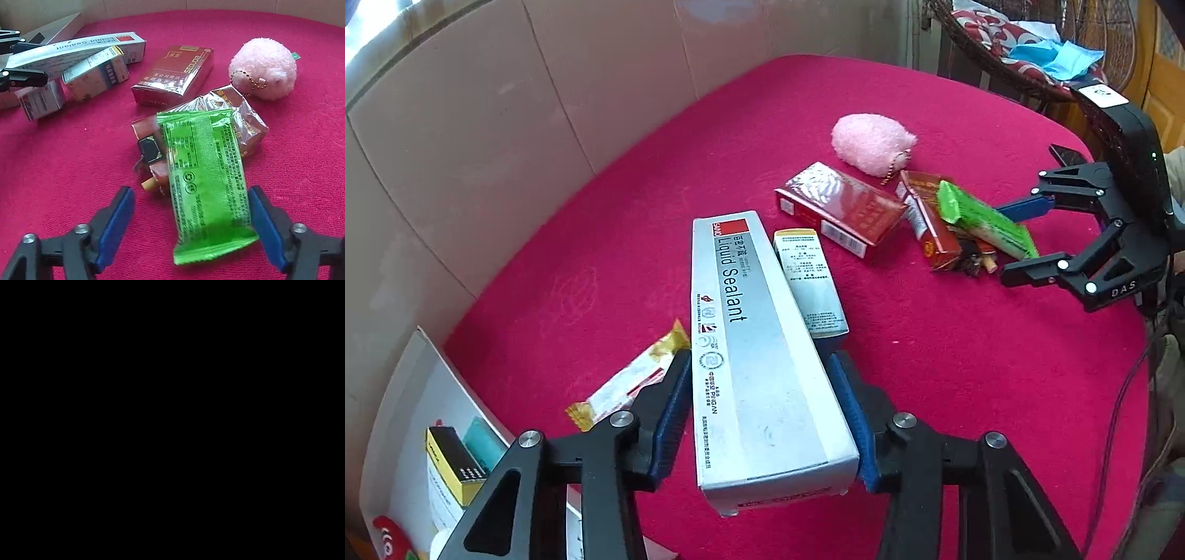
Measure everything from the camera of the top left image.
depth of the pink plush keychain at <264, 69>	5.5 in
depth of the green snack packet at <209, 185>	4.2 in
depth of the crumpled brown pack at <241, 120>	5.3 in
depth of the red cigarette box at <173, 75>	6.8 in
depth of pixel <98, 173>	5.9 in
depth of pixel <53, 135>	7.3 in
